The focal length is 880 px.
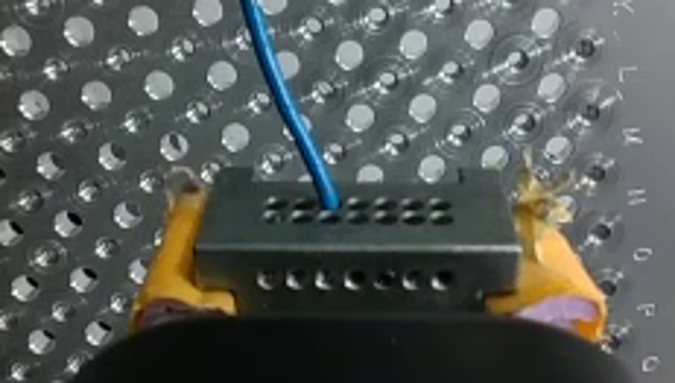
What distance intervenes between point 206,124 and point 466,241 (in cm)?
17.5

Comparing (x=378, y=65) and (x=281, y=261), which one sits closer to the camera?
(x=281, y=261)

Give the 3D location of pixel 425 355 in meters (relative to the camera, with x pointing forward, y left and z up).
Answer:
(0.086, -0.009, -0.016)

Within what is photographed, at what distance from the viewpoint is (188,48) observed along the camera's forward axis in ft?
0.91

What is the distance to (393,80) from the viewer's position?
276mm

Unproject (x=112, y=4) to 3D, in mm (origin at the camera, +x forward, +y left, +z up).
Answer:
(272, 69, 57)

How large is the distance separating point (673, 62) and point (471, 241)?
179 millimetres

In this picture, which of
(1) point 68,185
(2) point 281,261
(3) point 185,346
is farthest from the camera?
(1) point 68,185

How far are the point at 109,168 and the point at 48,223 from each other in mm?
29

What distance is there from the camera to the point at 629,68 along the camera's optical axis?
27.2 centimetres

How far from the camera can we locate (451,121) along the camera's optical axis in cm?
27.9

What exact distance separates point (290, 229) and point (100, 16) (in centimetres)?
17.6

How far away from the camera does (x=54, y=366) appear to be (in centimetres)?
31.2

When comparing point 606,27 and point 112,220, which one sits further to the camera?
point 112,220

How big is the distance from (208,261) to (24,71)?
0.608 feet

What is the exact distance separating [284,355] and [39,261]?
0.23 meters

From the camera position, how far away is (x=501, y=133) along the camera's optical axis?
0.28m

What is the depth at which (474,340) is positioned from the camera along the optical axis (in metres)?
0.09

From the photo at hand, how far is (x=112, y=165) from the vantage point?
0.948 ft

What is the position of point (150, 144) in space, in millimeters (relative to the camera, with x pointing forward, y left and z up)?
(285, 60, 15)

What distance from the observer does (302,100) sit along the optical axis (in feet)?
0.92

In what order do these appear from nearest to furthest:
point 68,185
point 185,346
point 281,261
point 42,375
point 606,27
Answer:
point 185,346
point 281,261
point 606,27
point 68,185
point 42,375

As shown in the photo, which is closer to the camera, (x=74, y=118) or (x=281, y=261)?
(x=281, y=261)
